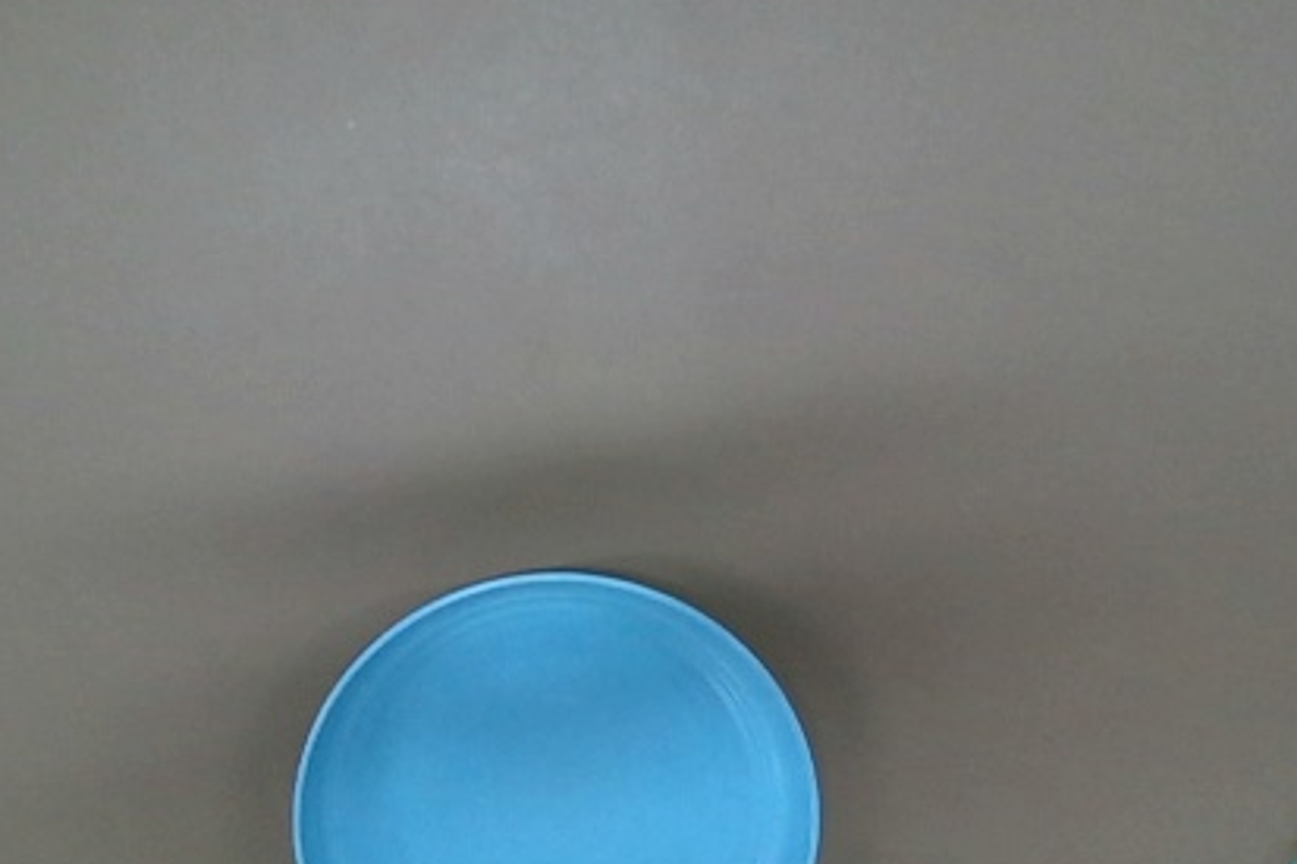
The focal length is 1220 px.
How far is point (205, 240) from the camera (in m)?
0.446
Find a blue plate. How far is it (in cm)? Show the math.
Pixel: (554, 809)
Edge pixels: (296, 820), (818, 820)
Span in the image = 818 - 296 = 522 px
True span ≈ 19.6 cm
Depth = focal length · true span / span in the image = 1220 · 19.6 / 522 = 45.8 cm
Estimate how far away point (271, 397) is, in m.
0.455
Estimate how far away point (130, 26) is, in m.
0.434
